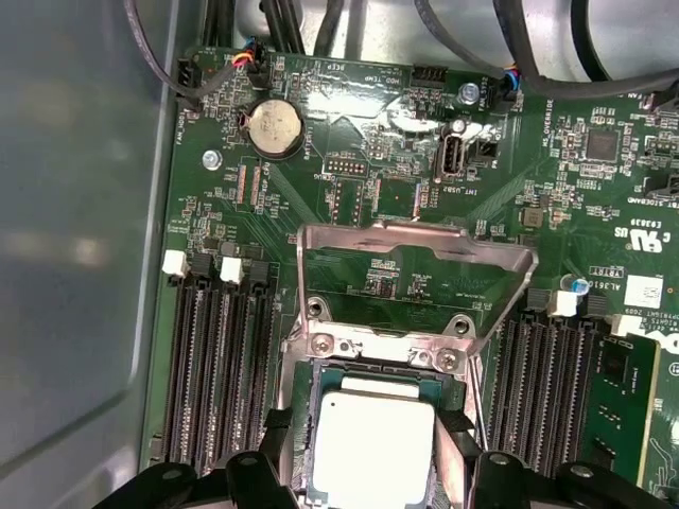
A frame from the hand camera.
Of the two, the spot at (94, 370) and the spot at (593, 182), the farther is the spot at (593, 182).
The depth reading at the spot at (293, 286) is 0.162 meters.
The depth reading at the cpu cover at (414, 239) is 0.160 meters.
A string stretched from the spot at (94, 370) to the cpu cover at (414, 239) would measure 0.119 meters.
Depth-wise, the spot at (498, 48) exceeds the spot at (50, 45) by 0.070 meters.
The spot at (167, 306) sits 0.162 meters from the camera.
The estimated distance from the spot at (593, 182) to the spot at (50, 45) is 0.176 meters.
